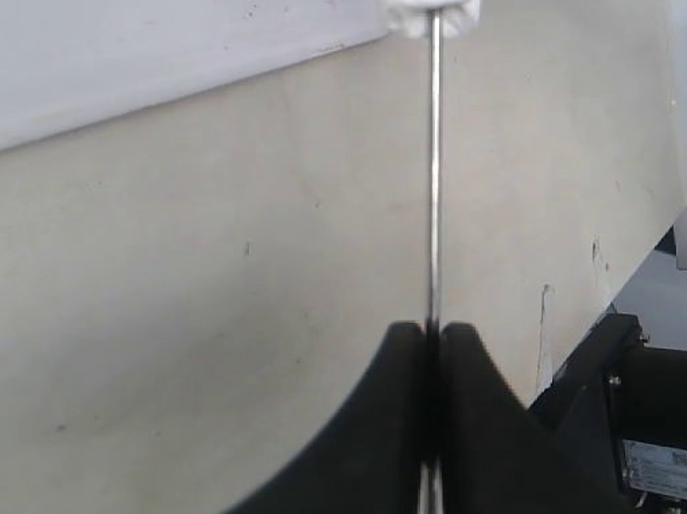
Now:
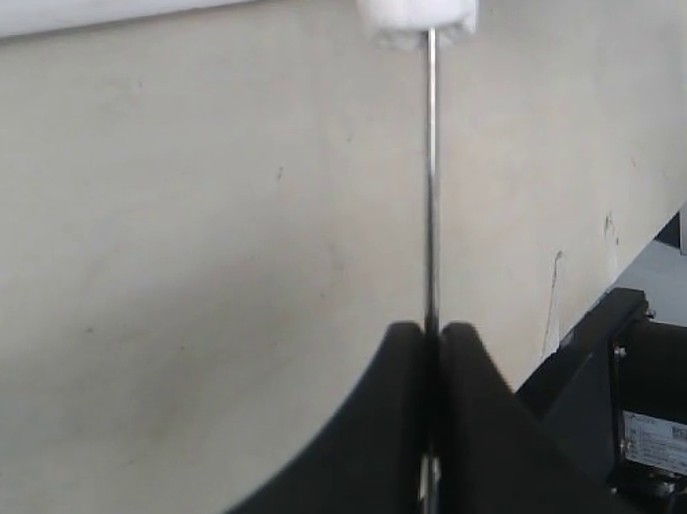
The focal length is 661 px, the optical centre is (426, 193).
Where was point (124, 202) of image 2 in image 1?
[90, 299]
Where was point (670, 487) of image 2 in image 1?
[677, 513]
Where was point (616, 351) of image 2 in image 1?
[610, 381]
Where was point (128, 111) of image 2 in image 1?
[89, 210]
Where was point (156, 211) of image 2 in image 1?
[123, 303]
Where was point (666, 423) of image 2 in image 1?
[665, 449]
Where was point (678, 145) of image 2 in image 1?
[664, 163]
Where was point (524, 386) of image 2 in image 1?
hidden
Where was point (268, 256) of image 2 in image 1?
[240, 331]
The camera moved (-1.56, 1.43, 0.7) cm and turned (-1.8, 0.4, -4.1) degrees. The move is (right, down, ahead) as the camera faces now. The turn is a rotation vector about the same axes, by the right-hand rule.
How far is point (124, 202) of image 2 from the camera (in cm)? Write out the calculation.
In image 1: (90, 299)
Lens distortion: small
With the camera's turn undone = (90, 299) rotated by (1.8, -0.4, 4.1) degrees = (80, 254)
Shift in y = 254 - 202 = 52 px
Pixels from centre = 254 - 193 = 61 px
Depth = (focal length * move down - pixels from centre * move ahead) / shift = (661 * 1.43 - 61 * 0.7) / 52 = (945.23 - 42.7) / 52 = 902.53 / 52 = 17.4 cm
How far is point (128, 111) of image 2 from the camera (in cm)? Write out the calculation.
In image 1: (89, 210)
Lens distortion: small
With the camera's turn undone = (89, 210) rotated by (1.8, -0.4, 4.1) degrees = (83, 165)
Shift in y = 165 - 111 = 54 px
Pixels from centre = 165 - 193 = -28 px
Depth = (focal length * move down - pixels from centre * move ahead) / shift = (661 * 1.43 - (-28) * 0.7) / 54 = (945.23 - (-19.6)) / 54 = 964.83 / 54 = 17.9 cm
